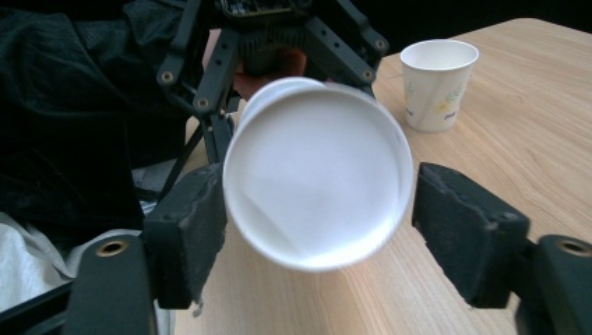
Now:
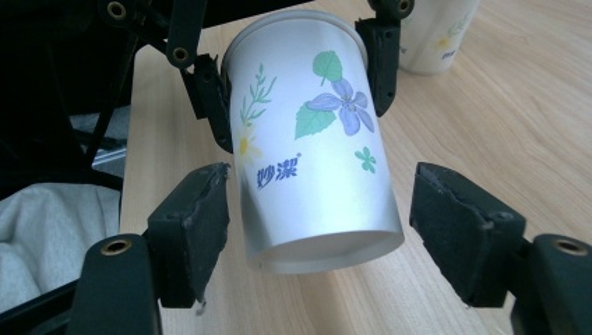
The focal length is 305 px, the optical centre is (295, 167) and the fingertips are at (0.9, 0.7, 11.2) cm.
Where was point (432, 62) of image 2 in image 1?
[436, 122]
